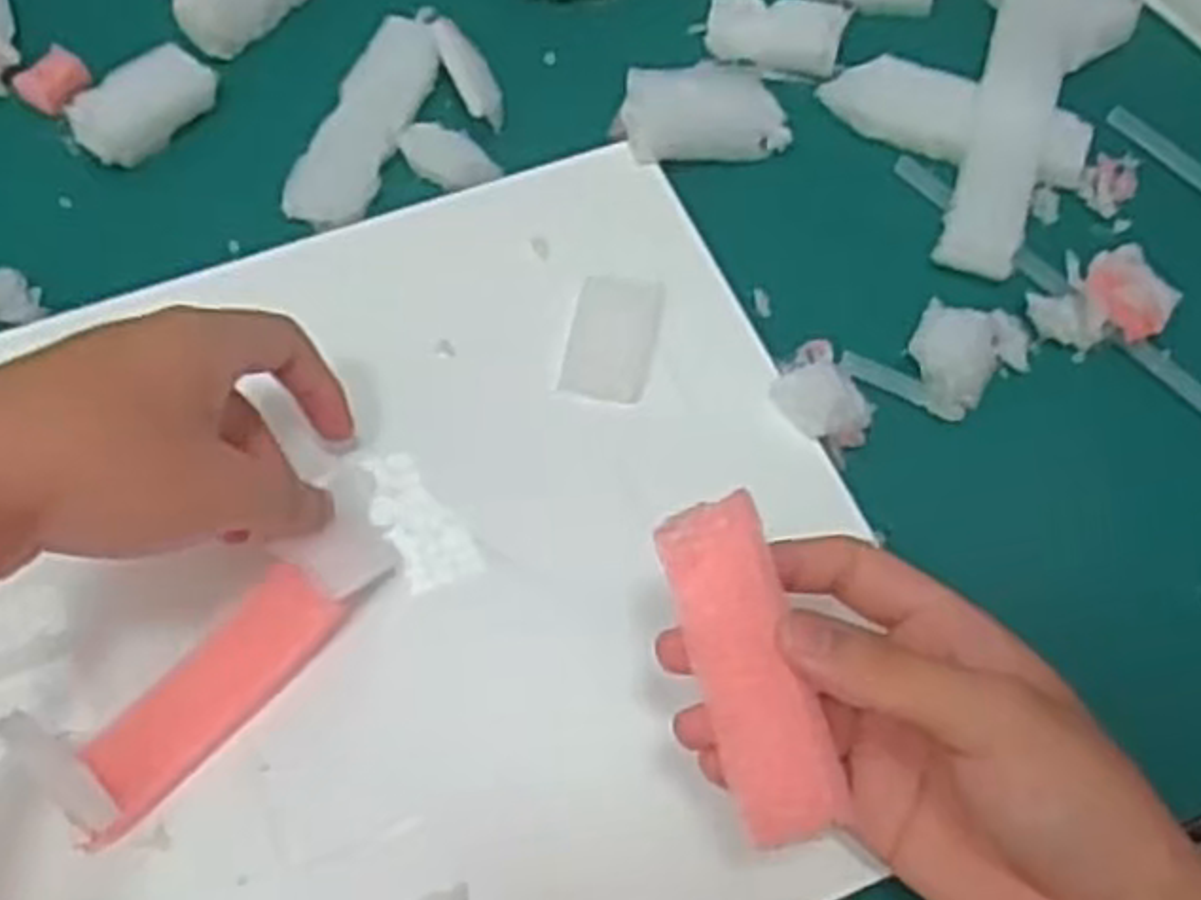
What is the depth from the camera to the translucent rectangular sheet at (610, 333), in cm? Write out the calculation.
Edge pixels: (623, 278), (599, 402)
True size parallel to the image plane ≈ 4.5 cm
Apparent size = √((623 − 599)² + (402 − 278)²) = 126 px
Focal length ≈ 1340 px
Depth = focal length × true size ÷ apparent size = 1340 × 4.5 ÷ 126 = 47.9 cm
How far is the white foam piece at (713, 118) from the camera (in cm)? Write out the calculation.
Edge pixels: (614, 127), (789, 127)
True size parallel to the image plane ≈ 7.0 cm
Apparent size = 789 − 614 = 175 px
Depth = focal length × true size ÷ apparent size = 1340 × 7.0 ÷ 175 = 53.6 cm
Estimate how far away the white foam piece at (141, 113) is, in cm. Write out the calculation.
Edge pixels: (84, 151), (203, 62)
True size parallel to the image plane ≈ 5.8 cm
Apparent size = √((203 − 84)² + (151 − 62)²) = 149 px
Depth = focal length × true size ÷ apparent size = 1340 × 5.8 ÷ 149 = 52.2 cm
